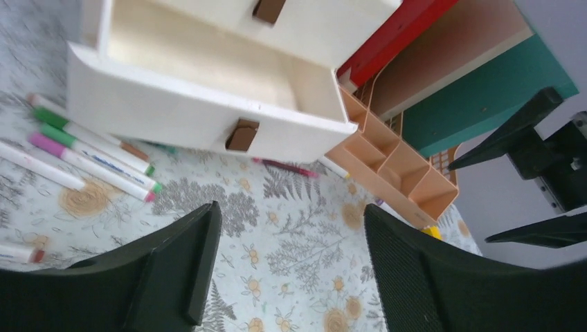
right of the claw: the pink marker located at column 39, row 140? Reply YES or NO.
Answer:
NO
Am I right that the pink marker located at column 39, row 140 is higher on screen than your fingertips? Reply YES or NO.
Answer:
YES
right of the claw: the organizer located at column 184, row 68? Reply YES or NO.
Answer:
NO
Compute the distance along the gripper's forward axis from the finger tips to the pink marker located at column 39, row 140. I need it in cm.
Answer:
12
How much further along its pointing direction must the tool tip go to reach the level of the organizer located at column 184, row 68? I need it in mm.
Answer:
207
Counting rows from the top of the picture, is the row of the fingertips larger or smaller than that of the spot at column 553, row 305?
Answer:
smaller
